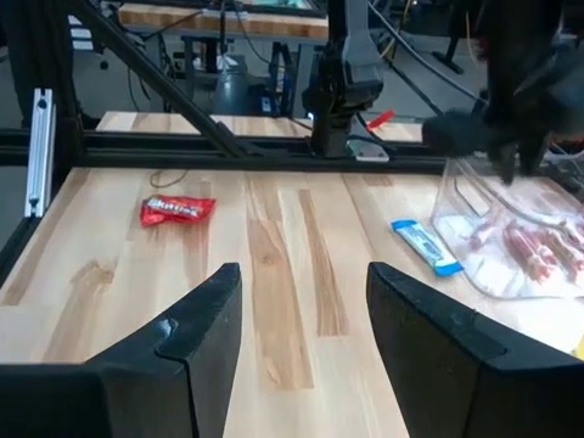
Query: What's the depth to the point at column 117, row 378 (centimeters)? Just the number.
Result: 3.7
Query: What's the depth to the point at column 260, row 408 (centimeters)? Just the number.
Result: 29.4
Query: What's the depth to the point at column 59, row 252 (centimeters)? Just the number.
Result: 39.4
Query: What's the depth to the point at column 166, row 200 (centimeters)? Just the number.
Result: 46.6
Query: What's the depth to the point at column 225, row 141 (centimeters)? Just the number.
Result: 54.2
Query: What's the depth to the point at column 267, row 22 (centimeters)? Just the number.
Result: 143.6
